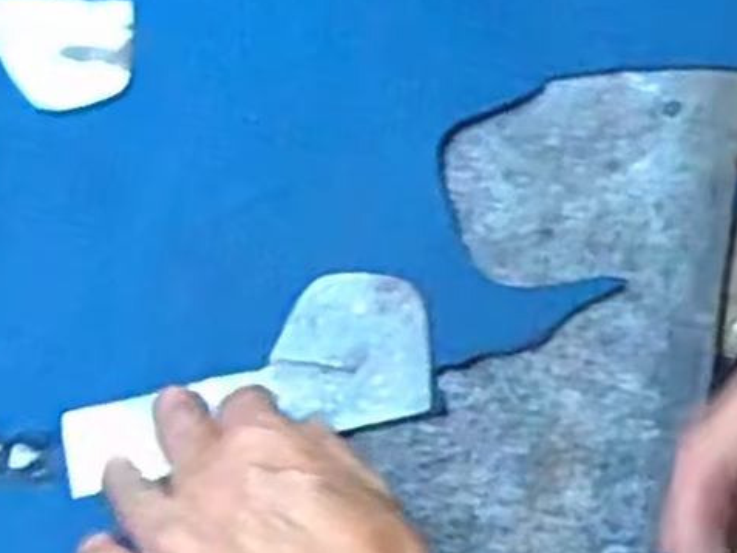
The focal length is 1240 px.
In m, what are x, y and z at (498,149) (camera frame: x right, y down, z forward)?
(0.053, -0.053, 0.511)

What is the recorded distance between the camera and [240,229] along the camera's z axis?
494 mm

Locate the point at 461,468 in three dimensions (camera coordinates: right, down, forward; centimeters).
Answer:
(3.4, 7.0, 45.6)

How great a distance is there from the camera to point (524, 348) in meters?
0.47

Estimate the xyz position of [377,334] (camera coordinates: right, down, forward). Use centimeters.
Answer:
(0.3, 2.2, 47.5)

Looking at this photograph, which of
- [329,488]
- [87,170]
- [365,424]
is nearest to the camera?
[329,488]

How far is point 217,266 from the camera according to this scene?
0.49 m

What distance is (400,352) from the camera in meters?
0.47

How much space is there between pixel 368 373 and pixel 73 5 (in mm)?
221

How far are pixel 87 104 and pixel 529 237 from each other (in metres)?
0.20

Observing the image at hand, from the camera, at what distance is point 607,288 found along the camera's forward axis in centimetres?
47.7

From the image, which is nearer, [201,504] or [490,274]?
[201,504]

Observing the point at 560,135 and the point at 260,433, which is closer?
the point at 260,433

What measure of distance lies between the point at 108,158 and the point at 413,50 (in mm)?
139

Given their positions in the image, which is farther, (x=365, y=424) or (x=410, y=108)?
(x=410, y=108)

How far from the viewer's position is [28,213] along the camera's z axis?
19.72 inches

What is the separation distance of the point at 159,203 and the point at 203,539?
178 mm

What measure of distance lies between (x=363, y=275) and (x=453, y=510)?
0.322 feet

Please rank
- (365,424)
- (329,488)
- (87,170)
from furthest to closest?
1. (87,170)
2. (365,424)
3. (329,488)

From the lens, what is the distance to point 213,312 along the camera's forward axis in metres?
0.48

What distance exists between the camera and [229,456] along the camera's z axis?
0.38 meters

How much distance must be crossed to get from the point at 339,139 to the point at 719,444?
0.750ft

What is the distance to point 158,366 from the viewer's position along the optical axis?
472 mm
